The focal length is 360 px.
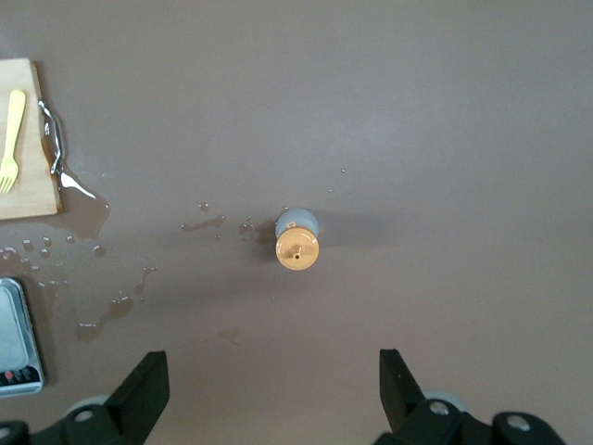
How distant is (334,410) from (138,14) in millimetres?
740

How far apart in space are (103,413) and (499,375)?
2.333ft

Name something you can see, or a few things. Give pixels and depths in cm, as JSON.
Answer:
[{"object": "bottle", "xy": [298, 240], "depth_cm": 41.4}]

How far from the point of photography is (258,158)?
22.95 inches

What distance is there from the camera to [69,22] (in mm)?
552

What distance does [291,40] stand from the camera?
0.558 meters

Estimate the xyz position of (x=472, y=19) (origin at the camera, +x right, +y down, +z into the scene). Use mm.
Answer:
(271, -319, 555)

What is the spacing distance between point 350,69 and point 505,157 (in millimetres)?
291

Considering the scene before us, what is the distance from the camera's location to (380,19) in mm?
554

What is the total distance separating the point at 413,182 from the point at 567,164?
10.10 inches

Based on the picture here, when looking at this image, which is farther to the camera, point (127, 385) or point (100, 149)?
point (100, 149)

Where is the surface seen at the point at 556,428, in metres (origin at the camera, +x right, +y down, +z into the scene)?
(0.473, 0.375, 0.653)

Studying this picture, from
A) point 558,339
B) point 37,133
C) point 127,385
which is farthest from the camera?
point 558,339

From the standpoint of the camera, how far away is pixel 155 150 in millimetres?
581

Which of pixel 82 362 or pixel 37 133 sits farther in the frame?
pixel 82 362

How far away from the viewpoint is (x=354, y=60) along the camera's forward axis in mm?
563

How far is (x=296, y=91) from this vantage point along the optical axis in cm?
56.9

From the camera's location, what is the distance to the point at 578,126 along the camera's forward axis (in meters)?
0.578
